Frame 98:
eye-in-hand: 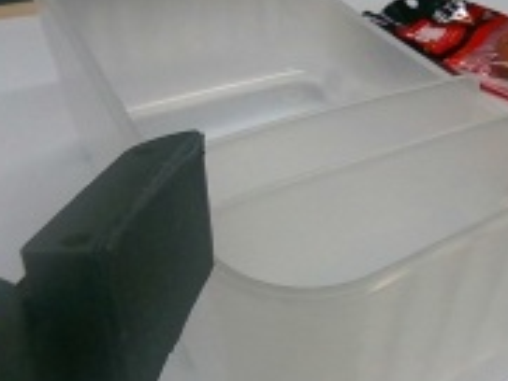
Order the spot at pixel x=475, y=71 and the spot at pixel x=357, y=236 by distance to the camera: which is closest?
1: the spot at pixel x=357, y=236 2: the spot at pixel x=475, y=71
1: the spot at pixel x=357, y=236
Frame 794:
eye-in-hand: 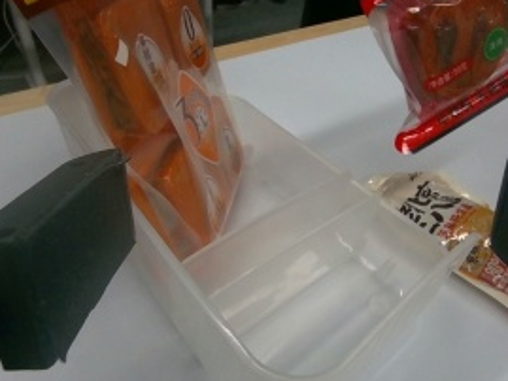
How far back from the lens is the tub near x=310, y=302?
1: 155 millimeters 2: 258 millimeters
2: 258 millimeters
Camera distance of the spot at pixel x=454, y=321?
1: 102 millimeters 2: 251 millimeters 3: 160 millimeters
2: 251 millimeters
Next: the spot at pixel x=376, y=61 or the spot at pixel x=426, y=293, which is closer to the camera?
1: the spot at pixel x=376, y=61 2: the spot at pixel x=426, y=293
2: the spot at pixel x=426, y=293
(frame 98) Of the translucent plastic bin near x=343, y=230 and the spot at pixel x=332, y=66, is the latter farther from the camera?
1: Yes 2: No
1: Yes
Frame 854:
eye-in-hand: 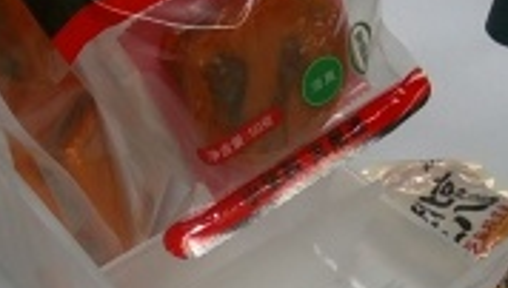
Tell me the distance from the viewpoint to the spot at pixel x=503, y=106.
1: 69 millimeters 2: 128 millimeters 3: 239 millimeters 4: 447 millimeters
4: 447 millimeters
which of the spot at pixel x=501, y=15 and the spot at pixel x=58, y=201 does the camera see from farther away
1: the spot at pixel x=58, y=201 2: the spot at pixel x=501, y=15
2: the spot at pixel x=501, y=15
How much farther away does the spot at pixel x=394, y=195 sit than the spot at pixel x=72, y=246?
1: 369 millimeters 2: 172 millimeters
2: 172 millimeters
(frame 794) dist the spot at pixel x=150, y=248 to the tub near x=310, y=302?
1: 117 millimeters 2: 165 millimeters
1: 117 millimeters
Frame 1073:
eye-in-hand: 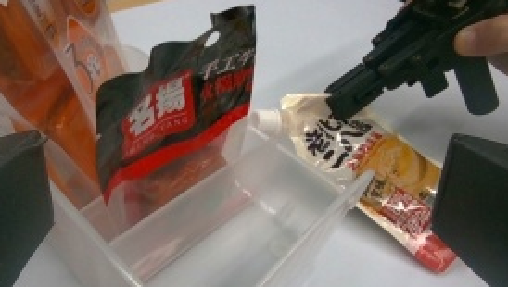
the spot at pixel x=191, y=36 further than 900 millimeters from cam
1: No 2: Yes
1: No
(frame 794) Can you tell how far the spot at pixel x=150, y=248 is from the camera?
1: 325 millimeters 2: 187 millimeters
2: 187 millimeters
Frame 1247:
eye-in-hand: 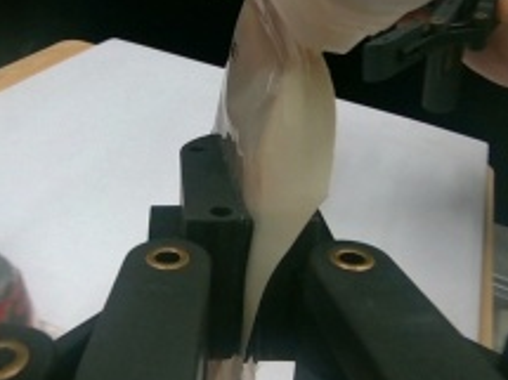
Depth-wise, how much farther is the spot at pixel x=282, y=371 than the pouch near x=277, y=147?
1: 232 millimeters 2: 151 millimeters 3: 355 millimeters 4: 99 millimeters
1: 232 millimeters
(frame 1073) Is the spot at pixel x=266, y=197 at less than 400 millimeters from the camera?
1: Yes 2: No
1: Yes
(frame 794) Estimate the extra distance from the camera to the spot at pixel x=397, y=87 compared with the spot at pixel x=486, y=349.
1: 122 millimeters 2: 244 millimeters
2: 244 millimeters
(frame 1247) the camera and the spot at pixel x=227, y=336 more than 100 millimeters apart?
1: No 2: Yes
1: No
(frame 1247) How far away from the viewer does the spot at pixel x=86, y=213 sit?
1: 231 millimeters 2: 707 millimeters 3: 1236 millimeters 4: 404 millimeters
4: 404 millimeters
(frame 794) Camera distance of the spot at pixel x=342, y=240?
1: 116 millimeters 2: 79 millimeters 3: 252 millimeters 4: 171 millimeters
3: 252 millimeters
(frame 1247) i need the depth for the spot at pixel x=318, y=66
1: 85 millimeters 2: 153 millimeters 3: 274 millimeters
1: 85 millimeters
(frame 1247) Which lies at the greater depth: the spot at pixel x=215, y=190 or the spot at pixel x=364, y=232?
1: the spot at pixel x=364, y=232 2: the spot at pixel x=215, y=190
1: the spot at pixel x=364, y=232
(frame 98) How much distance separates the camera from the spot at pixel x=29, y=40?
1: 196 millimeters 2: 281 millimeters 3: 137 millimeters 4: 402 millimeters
4: 402 millimeters
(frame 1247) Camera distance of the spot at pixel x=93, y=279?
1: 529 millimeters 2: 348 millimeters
2: 348 millimeters
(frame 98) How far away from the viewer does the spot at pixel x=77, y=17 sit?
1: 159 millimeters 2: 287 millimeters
2: 287 millimeters
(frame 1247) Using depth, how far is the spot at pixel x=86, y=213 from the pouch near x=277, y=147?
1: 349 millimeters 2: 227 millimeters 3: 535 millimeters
1: 349 millimeters
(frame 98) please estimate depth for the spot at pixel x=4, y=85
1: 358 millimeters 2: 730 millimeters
1: 358 millimeters
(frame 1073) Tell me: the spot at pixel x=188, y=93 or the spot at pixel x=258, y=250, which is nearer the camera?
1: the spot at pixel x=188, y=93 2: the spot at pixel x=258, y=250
1: the spot at pixel x=188, y=93
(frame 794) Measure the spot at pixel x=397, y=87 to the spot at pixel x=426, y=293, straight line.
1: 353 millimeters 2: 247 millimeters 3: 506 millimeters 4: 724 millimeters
1: 353 millimeters
